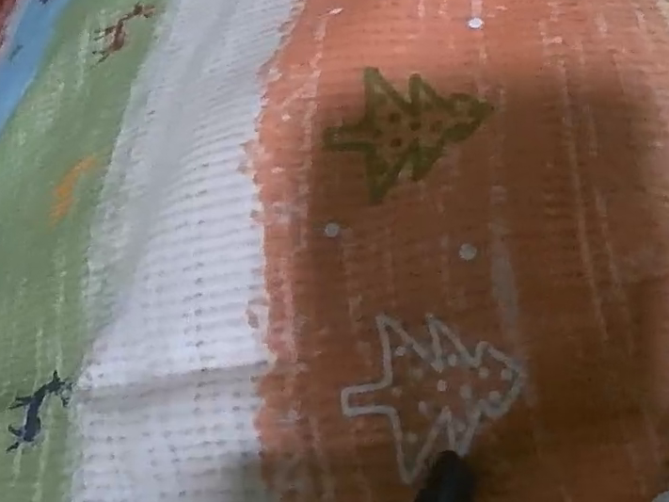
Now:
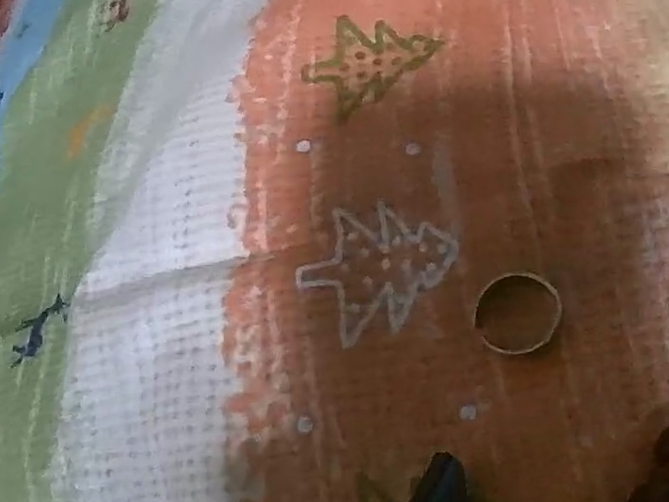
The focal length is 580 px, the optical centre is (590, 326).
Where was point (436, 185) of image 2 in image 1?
[492, 292]
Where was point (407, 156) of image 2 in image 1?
[461, 260]
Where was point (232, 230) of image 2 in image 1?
[254, 329]
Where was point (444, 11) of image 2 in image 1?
[489, 65]
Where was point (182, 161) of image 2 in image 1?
[189, 238]
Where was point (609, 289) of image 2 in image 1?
out of view
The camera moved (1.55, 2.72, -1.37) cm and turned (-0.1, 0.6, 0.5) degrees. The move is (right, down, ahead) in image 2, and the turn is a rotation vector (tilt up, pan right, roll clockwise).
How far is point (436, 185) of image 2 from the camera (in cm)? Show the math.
Match in image 1: (492, 292)
Lens distortion: too large to triangulate
Depth: about 13.6 cm
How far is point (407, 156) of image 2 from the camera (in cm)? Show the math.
Match in image 1: (461, 260)
Lens distortion: too large to triangulate
Depth: about 13.8 cm
